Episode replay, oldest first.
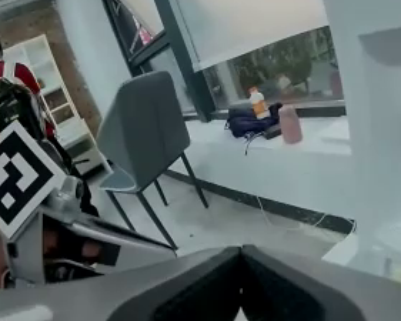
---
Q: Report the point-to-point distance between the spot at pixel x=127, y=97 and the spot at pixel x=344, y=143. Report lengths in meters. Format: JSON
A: {"estimate_m": 0.75}
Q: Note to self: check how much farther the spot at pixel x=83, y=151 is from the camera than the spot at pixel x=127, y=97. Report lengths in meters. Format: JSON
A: {"estimate_m": 2.19}
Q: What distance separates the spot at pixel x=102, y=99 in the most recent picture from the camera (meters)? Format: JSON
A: {"estimate_m": 2.54}
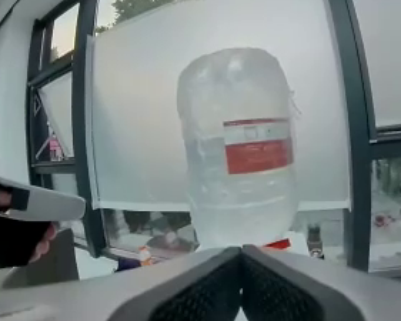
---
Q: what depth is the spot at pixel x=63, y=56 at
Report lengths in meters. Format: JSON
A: {"estimate_m": 1.59}
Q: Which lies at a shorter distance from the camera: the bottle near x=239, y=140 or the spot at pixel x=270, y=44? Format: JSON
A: {"estimate": "bottle near x=239, y=140"}
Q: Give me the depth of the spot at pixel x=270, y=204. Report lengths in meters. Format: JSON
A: {"estimate_m": 0.39}
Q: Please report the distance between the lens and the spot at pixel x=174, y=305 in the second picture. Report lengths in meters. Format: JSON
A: {"estimate_m": 0.07}
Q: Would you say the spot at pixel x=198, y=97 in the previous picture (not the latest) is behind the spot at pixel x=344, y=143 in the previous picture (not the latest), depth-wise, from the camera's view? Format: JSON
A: {"estimate": true}
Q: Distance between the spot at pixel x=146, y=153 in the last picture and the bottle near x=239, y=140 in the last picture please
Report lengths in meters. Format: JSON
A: {"estimate_m": 1.01}
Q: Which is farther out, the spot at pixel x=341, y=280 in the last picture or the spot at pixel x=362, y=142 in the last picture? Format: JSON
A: {"estimate": "spot at pixel x=362, y=142 in the last picture"}
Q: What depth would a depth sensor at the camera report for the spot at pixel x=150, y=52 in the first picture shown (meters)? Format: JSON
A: {"estimate_m": 1.67}
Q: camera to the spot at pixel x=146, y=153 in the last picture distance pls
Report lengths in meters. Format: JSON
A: {"estimate_m": 1.30}
